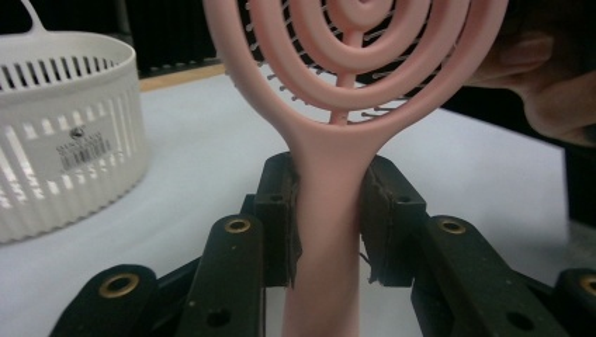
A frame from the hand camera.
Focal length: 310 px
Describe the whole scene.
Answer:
A pink hairbrush stands upright between the black jaws of a gripper, above a white tabletop. A white slotted basket with a label on it sits on the left, and part of a person's hand is visible on the right. The background behind the table is dark.
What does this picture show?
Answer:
A black gripper holds a pink hairbrush by its handle over a white table, with a white plastic basket off to the left.
distance the spot at pixel column 165, row 32 and the basket near column 63, row 127
(in millimetres)
Answer:
2122 mm
What's nearer the camera in this picture, the spot at pixel column 35, row 261 or the spot at pixel column 165, row 32?
Answer:
The spot at pixel column 35, row 261
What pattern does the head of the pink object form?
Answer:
A spiral of curved rings
